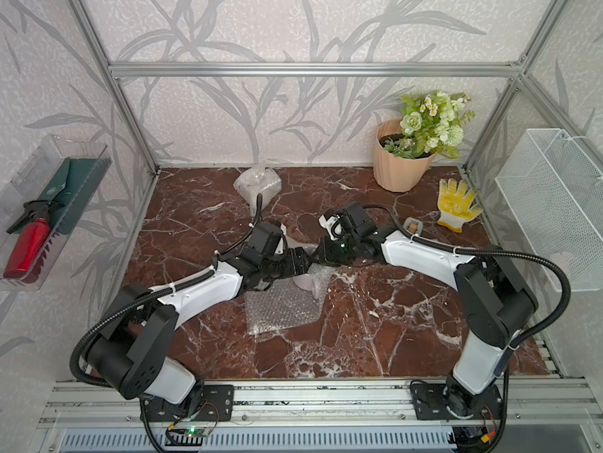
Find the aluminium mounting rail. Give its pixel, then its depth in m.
(366, 403), 0.765 m
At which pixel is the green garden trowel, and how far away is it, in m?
(69, 188), 0.735 m
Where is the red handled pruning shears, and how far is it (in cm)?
(31, 231), 62.0 cm
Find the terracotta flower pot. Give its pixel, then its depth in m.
(388, 165), 1.051 m
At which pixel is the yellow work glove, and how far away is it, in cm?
(454, 204), 111.5 cm
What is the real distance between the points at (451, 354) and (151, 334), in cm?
72.3
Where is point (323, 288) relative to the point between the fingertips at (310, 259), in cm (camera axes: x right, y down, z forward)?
3.1, 6.5, -5.1
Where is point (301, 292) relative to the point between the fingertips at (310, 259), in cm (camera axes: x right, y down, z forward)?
-2.3, 9.7, 1.8
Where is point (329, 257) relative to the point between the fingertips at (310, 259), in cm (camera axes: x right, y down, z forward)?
4.3, -2.1, -9.4
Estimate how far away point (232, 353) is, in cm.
82.2
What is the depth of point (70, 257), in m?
0.840
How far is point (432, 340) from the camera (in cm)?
84.3
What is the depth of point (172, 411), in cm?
68.5
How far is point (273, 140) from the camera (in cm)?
119.0
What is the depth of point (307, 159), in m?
1.258
